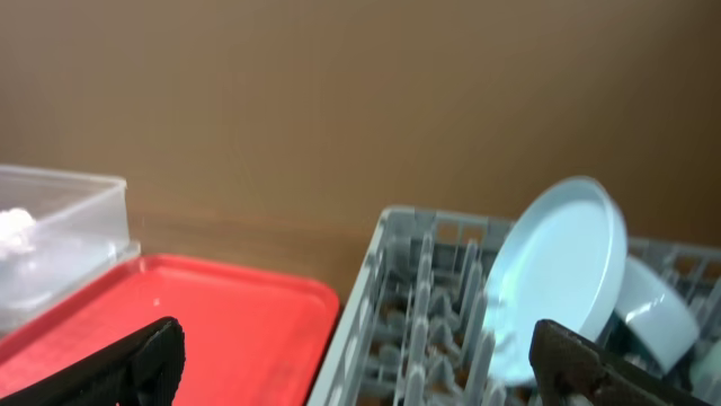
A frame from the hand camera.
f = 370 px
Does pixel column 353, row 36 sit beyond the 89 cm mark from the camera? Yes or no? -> no
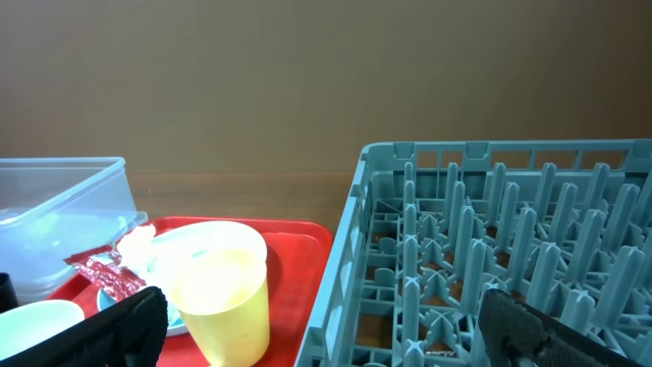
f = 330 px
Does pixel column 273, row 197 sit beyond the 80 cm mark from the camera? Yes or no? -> no
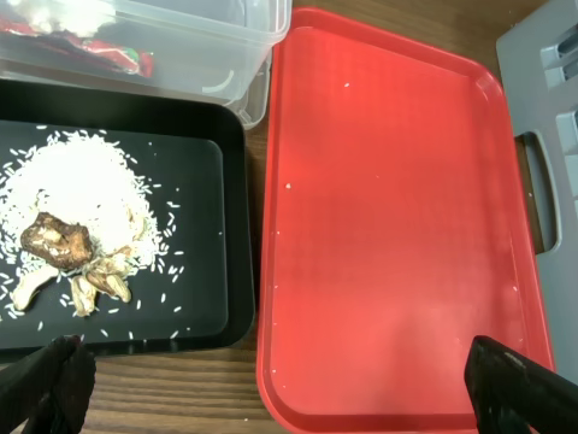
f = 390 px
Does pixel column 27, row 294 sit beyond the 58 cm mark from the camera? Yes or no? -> no
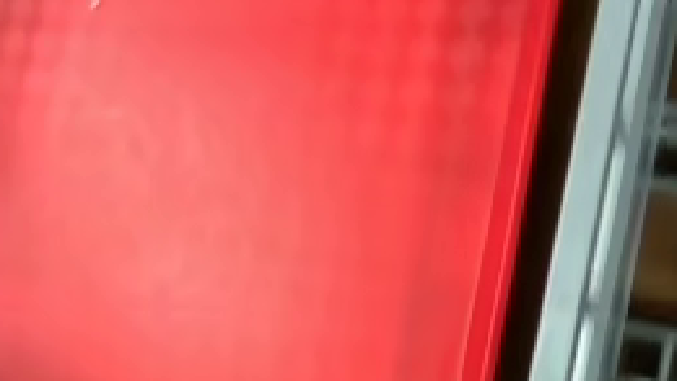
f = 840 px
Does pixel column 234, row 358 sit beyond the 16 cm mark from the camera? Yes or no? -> yes
